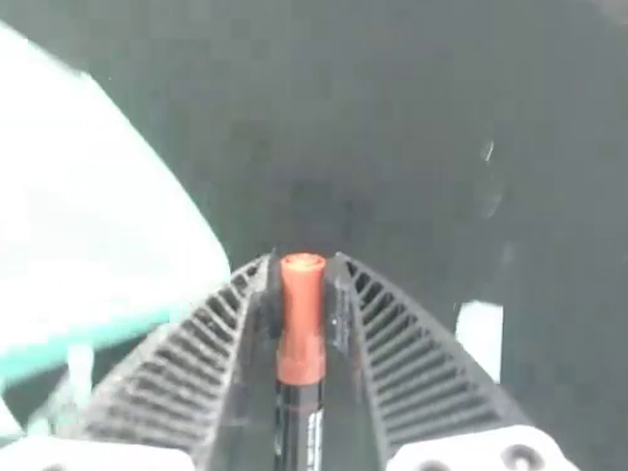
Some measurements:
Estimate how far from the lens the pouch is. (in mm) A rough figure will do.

265 mm

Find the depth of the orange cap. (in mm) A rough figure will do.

135 mm

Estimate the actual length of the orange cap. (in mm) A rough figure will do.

31 mm

